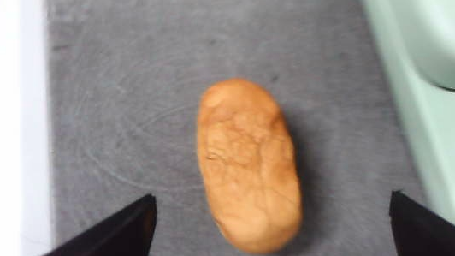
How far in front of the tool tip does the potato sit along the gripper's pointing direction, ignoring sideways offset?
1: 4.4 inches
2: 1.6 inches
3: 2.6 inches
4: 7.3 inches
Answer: 3
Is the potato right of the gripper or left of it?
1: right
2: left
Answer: 2
